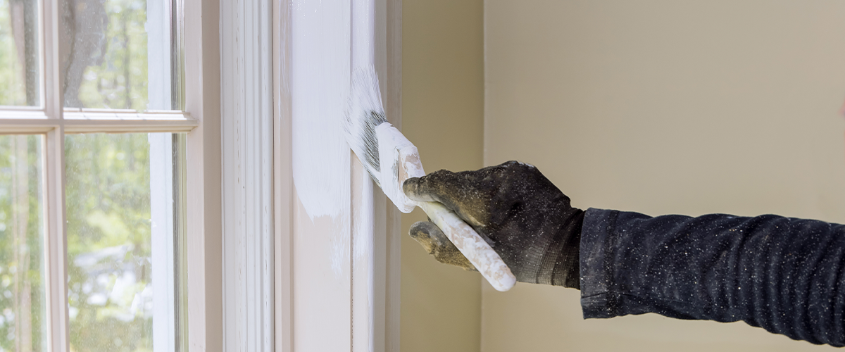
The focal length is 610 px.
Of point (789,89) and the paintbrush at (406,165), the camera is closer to the paintbrush at (406,165).
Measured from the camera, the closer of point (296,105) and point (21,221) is point (21,221).
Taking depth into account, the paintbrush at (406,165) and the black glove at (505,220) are 10.0 centimeters apart.
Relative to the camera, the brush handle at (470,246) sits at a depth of 46.6 centimeters.
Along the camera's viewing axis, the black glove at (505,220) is 52.6 centimeters out.
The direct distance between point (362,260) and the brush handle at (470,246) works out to 16.9 centimeters.
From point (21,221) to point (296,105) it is 25.0 centimeters.
